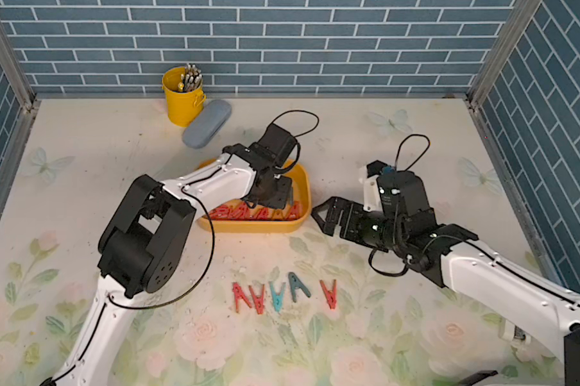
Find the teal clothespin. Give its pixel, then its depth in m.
(296, 284), 0.906 m
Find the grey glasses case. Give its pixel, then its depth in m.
(204, 127), 1.122 m
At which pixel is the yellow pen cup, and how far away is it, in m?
(185, 97), 1.104 m
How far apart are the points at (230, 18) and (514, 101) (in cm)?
70.3
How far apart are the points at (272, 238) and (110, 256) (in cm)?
44.0
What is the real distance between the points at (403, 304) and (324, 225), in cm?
25.6
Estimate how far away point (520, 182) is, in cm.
110.1
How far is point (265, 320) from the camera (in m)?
0.870
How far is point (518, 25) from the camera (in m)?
1.088
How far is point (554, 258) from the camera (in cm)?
99.2
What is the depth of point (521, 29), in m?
1.085
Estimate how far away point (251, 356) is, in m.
0.831
